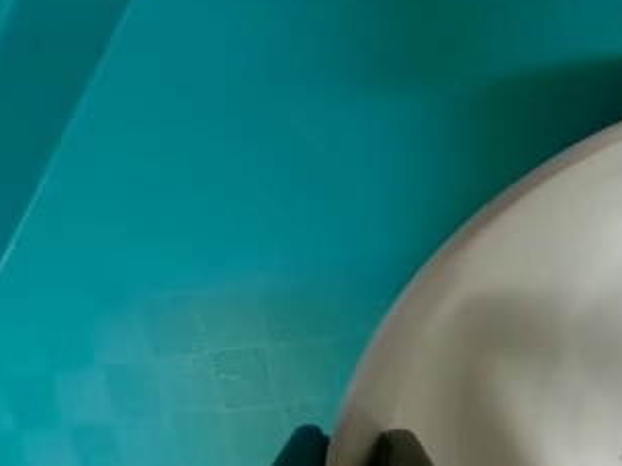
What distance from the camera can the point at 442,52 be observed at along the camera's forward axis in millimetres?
111

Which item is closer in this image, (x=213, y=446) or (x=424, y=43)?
(x=424, y=43)

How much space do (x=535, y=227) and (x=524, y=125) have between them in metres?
0.02

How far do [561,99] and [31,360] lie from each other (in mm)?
119

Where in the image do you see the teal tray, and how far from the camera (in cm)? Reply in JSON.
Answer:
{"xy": [213, 101], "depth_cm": 12.3}

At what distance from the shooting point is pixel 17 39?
0.12 m

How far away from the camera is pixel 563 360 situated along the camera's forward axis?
0.11 m

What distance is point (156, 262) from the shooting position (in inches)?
5.24

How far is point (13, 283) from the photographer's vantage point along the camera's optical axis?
14.2 centimetres

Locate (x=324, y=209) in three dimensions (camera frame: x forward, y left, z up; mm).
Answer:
(122, -3, 4)

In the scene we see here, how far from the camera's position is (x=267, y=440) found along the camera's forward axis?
13.6 centimetres

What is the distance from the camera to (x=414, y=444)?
8.6cm

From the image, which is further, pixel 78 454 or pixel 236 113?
pixel 78 454

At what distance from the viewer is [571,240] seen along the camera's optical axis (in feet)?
0.34

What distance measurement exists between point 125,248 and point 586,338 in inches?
3.45

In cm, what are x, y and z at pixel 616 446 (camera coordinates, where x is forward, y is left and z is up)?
(11.1, -5.2, -3.7)

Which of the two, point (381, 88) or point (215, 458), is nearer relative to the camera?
point (381, 88)
